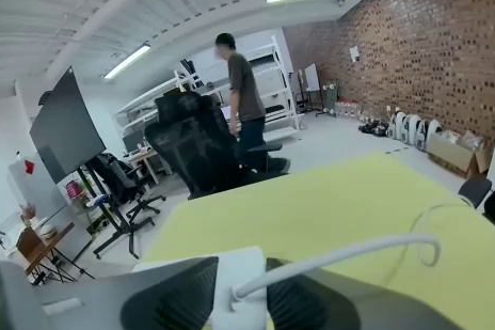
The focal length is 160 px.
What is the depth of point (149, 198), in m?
2.56
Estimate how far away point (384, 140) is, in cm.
191.0
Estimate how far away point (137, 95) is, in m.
3.70
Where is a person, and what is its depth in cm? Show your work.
Position in the image: (242, 101)
Edges: (230, 105), (261, 99)
Span in pixels = sqrt((261 - 230)^2 + (105 - 99)^2) = 32 px
Physical span: about 26.0 cm
Depth = focal length * physical span / span in pixels = 160 * 26.0 / 32 = 130.0 cm
